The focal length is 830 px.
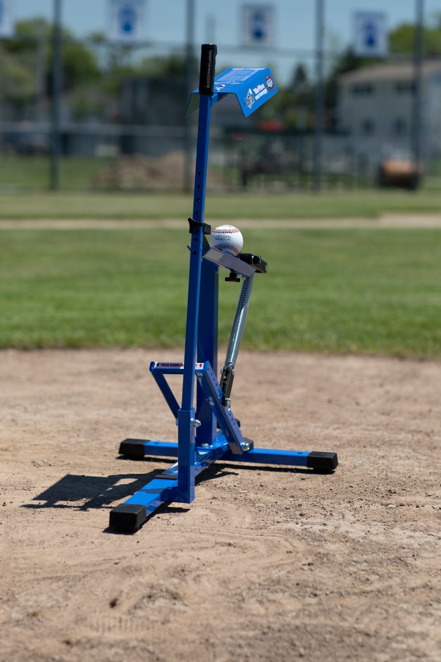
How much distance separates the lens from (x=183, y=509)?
12.5ft

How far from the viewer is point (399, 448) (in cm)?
482

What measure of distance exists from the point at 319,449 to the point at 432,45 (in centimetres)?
6854

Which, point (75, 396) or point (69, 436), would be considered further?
point (75, 396)

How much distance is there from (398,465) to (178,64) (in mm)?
33319

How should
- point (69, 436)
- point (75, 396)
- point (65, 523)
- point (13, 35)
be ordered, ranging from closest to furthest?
point (65, 523) < point (69, 436) < point (75, 396) < point (13, 35)

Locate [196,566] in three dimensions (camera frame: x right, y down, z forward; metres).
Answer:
(-0.09, 0.89, 3.16)

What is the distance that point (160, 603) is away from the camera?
2.88 metres

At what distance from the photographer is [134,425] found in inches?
207

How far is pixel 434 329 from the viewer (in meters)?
8.30

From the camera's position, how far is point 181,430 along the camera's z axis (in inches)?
148

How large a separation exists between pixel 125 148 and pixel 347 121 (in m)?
10.7

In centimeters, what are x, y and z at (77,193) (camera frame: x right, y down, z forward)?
(-477, -458, 2764)

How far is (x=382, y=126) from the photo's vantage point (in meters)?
41.8

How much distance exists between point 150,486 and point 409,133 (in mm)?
39162

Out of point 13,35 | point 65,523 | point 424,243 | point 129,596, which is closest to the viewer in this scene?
point 129,596

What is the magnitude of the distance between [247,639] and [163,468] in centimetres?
192

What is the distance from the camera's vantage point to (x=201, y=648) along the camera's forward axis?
2.61m

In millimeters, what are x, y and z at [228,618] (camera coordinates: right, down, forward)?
(27, 965, 2779)

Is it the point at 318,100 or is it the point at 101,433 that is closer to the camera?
the point at 101,433

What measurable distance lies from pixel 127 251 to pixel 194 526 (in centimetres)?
1098

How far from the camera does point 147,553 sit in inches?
129

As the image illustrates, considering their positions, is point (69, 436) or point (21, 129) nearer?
point (69, 436)
